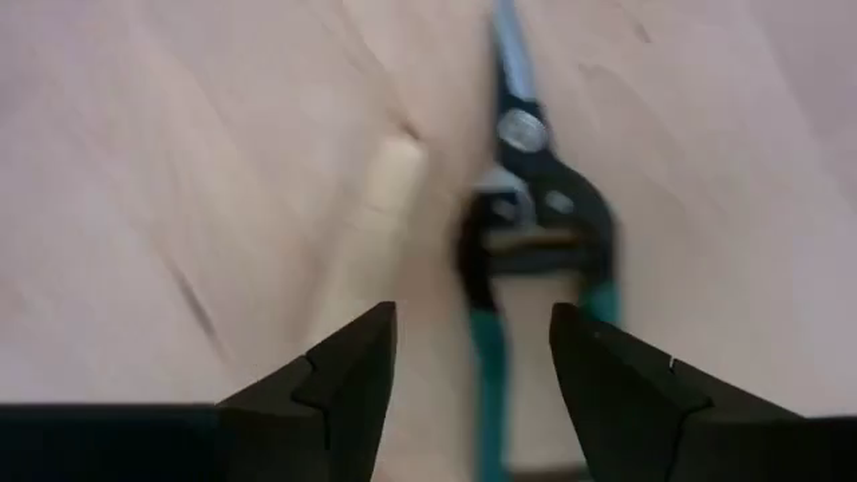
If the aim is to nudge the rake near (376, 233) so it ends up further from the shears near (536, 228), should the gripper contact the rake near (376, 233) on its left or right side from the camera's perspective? Right
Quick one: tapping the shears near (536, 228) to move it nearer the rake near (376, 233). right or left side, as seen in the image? Right
